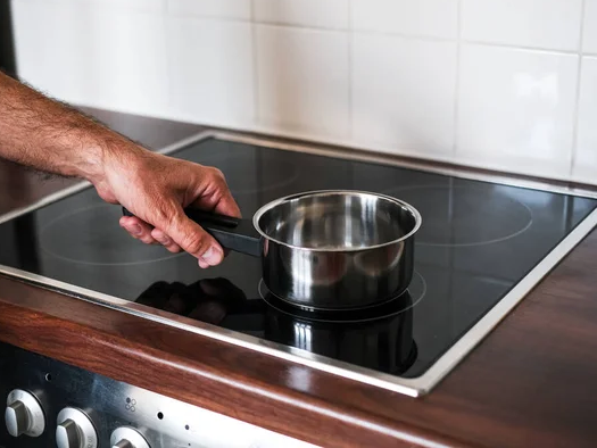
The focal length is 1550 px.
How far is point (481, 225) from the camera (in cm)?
145.5
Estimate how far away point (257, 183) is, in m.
1.607
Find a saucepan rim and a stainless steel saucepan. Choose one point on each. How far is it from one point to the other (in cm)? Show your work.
Saucepan rim: pixel (342, 193), depth ≈ 138.9 cm
Stainless steel saucepan: pixel (326, 247), depth ≈ 139.4 cm
Offset in the image plane ≈ 5.0 cm
Depth offset = 139.4 - 138.9 = 0.5 cm
Total distance = √(offset in the image plane² + depth offset²) = √(5.0² + 0.5²) = 5.0 cm
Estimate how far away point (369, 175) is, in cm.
159.7
